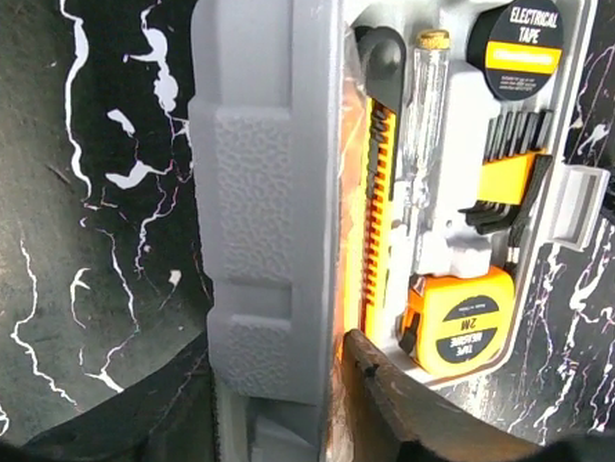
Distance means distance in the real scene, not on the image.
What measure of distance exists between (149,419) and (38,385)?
172mm

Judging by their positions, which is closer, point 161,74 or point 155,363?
point 161,74

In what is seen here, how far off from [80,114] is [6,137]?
2.6cm

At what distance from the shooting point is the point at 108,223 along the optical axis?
20.8 cm

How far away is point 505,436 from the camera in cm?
7.4

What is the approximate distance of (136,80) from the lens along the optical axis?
0.194 m

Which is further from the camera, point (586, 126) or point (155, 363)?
point (586, 126)

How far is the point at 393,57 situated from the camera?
0.202m

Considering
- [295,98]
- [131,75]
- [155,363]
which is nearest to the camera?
[295,98]

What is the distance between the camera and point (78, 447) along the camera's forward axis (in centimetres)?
6.4

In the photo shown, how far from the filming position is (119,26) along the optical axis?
185 mm

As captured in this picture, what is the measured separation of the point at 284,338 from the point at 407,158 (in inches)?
5.51

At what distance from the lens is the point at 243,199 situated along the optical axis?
0.098 metres

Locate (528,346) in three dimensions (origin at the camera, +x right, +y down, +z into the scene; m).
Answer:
(0.145, 0.076, 0.351)

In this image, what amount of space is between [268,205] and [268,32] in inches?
1.12

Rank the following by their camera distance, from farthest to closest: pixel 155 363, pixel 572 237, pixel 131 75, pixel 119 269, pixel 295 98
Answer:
1. pixel 572 237
2. pixel 155 363
3. pixel 119 269
4. pixel 131 75
5. pixel 295 98

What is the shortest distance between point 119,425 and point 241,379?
0.121ft

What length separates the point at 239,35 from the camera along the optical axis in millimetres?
88

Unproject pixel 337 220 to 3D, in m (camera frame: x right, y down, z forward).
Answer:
(0.005, -0.002, 0.098)

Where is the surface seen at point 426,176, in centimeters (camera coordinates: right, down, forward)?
(5.0, -2.3, 23.2)

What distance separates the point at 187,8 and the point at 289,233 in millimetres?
128

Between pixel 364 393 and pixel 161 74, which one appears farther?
pixel 161 74

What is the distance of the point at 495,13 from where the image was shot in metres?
0.225
